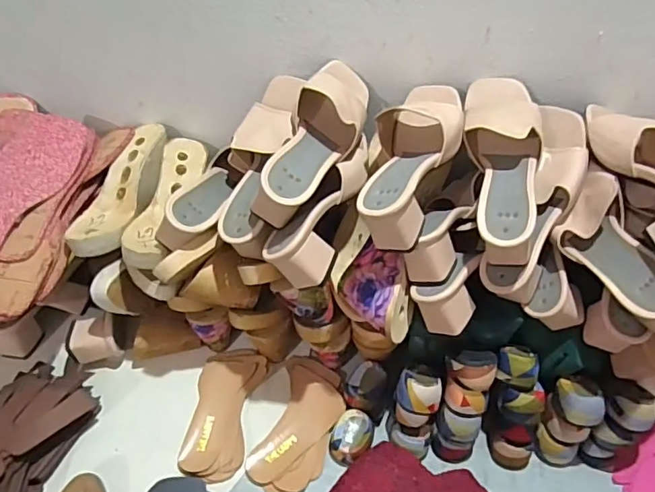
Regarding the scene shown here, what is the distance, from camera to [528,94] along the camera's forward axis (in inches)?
25.04

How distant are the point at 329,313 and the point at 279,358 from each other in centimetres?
12.3

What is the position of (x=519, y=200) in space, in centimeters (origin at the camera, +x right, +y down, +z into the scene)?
(20.0, -4.7, 55.2)

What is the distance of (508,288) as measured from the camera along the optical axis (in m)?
0.581

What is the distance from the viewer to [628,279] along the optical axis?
546 mm

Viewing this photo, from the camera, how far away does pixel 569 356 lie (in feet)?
2.083

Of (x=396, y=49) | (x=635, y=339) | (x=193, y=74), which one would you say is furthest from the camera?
(x=193, y=74)

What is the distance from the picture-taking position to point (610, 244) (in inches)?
22.54

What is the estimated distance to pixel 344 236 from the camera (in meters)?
0.677

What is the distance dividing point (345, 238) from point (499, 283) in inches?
7.78

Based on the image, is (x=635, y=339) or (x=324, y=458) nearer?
(x=635, y=339)

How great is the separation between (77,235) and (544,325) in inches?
22.60

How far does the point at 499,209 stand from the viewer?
0.554m

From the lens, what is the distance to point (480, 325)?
2.211 ft

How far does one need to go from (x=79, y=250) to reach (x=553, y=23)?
0.608m

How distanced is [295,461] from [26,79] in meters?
0.647

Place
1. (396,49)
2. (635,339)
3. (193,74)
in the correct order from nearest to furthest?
(635,339) < (396,49) < (193,74)

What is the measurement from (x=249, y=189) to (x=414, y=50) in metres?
0.261

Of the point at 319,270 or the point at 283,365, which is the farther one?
the point at 283,365

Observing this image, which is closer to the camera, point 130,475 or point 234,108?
point 130,475

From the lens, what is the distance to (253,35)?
65.6cm

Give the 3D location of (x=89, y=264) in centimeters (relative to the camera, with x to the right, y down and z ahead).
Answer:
(-34.7, 2.7, 77.2)

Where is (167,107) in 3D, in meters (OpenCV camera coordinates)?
(-0.227, -0.196, 0.751)
